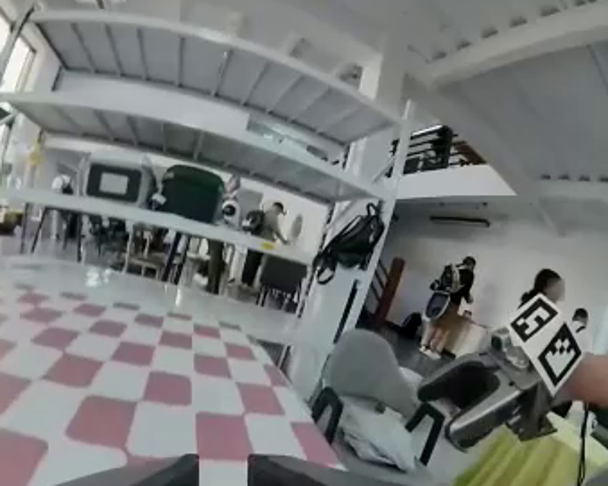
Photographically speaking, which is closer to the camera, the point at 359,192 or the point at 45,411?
the point at 45,411

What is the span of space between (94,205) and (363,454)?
137.2 centimetres

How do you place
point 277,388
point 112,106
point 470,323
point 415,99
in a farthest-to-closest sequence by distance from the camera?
point 470,323, point 415,99, point 112,106, point 277,388

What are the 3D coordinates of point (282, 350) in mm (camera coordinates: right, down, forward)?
(-140, 818, 1976)

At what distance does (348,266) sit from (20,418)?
136.8 cm

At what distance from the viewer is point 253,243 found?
1.21 m

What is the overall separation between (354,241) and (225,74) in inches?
43.93

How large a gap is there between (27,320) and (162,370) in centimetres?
28.9

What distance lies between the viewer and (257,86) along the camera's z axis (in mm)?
1510

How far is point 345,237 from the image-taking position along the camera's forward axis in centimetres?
142.2

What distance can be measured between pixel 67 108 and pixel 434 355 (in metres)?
5.13

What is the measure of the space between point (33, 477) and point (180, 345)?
36.9 cm

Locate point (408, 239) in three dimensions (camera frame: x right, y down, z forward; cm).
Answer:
(220.2, -12.8, 599.2)

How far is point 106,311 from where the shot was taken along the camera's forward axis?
48.6 centimetres

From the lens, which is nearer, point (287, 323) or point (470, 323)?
point (287, 323)

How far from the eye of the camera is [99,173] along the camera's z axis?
976 mm

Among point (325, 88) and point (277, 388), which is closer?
point (277, 388)

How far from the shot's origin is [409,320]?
5.29 metres

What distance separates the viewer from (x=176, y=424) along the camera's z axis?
230 millimetres

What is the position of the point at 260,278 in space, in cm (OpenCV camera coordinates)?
(-41.6, 34.6, 266.3)

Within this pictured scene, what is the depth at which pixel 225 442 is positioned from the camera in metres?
0.23

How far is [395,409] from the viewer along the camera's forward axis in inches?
40.26

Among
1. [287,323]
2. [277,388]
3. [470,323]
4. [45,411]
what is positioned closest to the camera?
[45,411]
